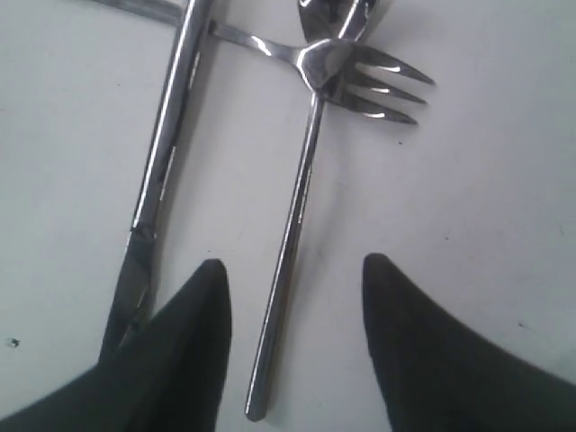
**Please tell me whether pixel column 129, row 377 or pixel column 180, row 84 is farther from the camera. Answer in a sentence.**
Pixel column 180, row 84 is more distant.

